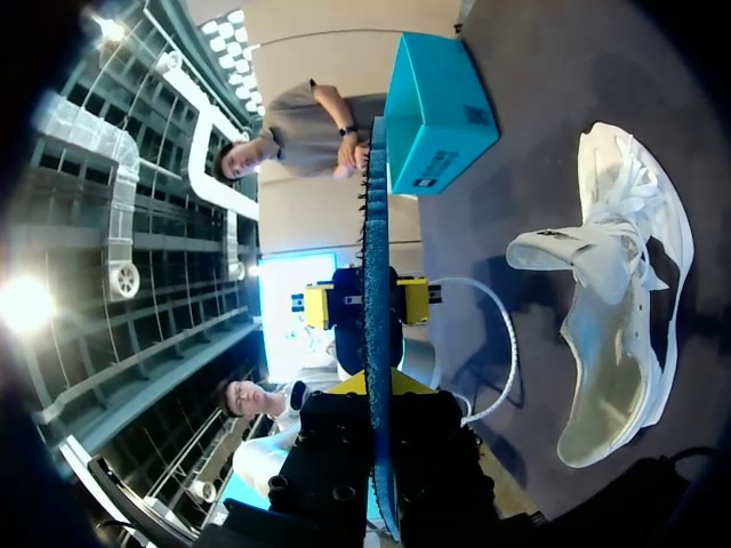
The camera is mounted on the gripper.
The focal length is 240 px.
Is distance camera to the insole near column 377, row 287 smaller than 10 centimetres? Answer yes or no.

Yes.

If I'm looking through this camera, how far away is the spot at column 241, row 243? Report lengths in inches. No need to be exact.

That's 213 inches.

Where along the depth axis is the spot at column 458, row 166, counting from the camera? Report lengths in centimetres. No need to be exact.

Approximately 47 centimetres.

